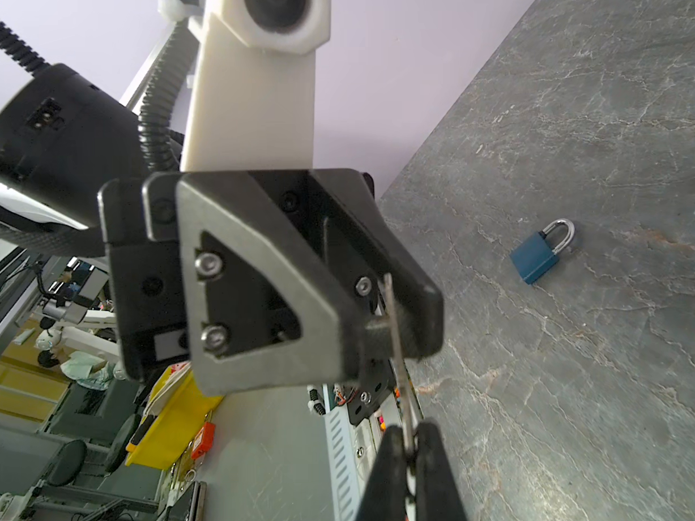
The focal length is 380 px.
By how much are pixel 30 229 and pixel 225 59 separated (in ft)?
0.449

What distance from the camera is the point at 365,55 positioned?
2.032 ft

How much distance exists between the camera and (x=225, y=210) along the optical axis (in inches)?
4.36

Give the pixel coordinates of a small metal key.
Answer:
(401,369)

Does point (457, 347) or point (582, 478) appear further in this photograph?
point (457, 347)

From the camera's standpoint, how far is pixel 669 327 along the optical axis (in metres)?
0.223

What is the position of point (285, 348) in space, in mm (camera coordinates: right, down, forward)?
(-14, 20, 100)

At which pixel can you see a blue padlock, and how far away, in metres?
(538, 257), 0.319 metres

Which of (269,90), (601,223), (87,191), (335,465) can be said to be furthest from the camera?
(335,465)

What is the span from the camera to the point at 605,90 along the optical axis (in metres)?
0.352

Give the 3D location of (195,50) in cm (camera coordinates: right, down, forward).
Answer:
(-5.3, -7.0, 14.0)

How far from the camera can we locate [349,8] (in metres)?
0.588

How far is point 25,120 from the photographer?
0.568 feet

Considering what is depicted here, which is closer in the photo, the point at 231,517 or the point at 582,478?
the point at 582,478

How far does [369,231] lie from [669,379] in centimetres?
22.8

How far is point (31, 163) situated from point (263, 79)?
110 mm

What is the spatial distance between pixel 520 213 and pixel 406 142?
0.355 meters

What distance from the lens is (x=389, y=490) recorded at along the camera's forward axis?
7.5 centimetres

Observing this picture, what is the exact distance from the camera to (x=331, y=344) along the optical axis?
8.4 cm
